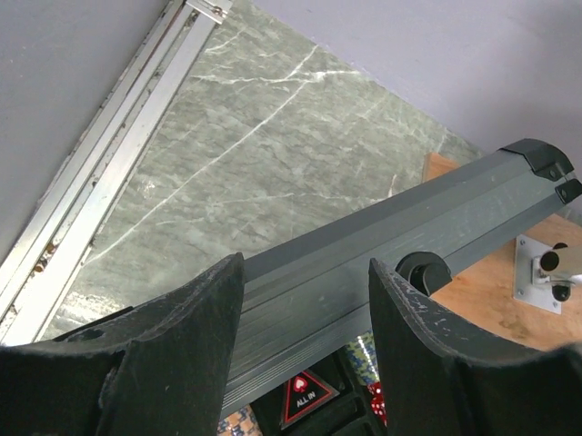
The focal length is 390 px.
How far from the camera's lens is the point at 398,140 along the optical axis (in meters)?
0.54

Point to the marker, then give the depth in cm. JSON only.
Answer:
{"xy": [306, 397], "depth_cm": 39.5}

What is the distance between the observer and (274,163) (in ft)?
1.51

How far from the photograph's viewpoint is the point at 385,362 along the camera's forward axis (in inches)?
4.31

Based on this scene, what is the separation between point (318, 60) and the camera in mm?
518

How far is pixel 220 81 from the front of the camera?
0.46 metres

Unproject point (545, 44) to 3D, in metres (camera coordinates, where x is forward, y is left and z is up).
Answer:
(0.415, -0.285, 0.195)

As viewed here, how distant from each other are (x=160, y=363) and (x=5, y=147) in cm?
29.0

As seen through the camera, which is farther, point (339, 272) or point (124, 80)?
point (124, 80)

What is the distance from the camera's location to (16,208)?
36.0cm

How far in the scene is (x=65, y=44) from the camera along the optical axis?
0.30 metres

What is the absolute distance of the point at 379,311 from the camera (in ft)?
0.39

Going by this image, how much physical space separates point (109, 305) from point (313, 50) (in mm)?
390

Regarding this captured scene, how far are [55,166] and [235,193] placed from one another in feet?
0.57

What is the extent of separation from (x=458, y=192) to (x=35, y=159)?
0.34 metres

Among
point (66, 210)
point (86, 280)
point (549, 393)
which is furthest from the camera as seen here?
point (66, 210)

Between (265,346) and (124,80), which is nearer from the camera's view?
(265,346)

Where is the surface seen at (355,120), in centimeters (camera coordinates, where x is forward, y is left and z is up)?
(51.7, -8.6, 13.0)
